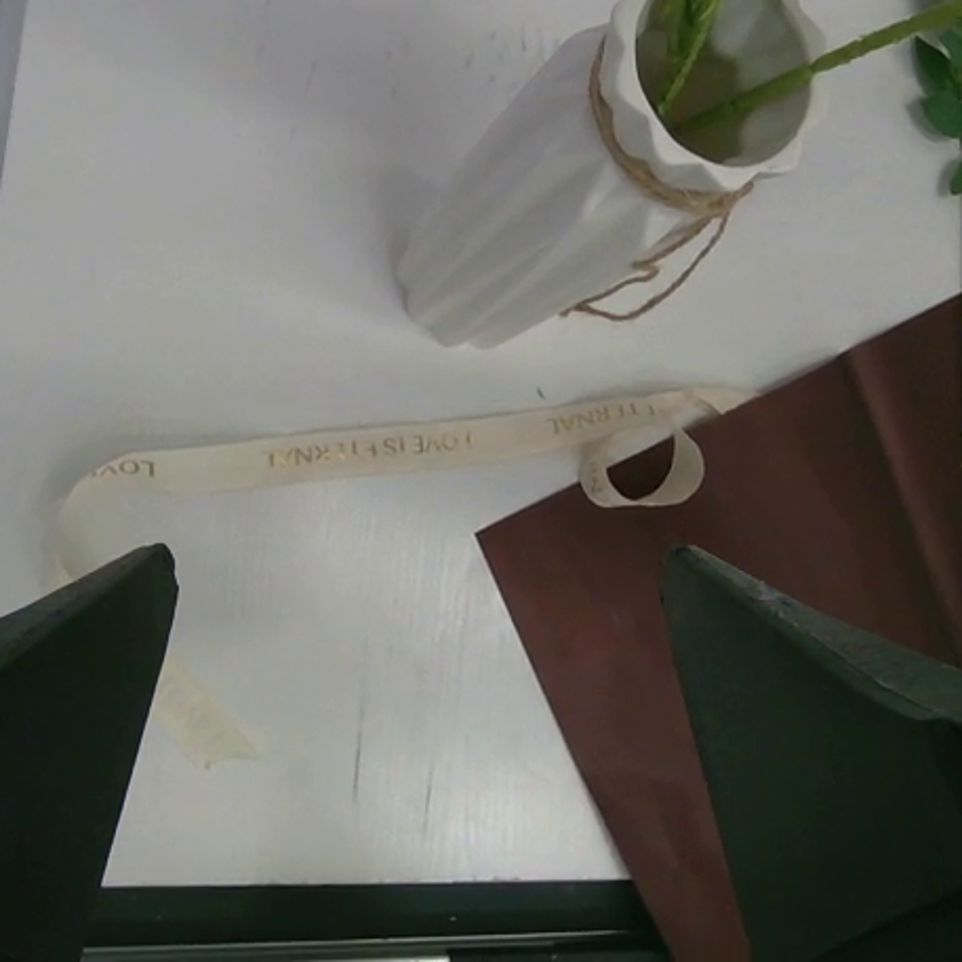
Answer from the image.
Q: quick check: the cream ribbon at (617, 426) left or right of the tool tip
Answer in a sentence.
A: The cream ribbon at (617, 426) is positioned to the gripper's right.
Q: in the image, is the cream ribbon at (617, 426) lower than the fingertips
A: No.
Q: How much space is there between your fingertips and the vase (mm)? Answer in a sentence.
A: The distance from the fingertips to the vase is 177 mm.
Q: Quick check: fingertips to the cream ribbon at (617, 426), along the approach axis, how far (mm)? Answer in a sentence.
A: Only counting the approach direction, the cream ribbon at (617, 426) is forward of the fingertip plane by 239 mm.
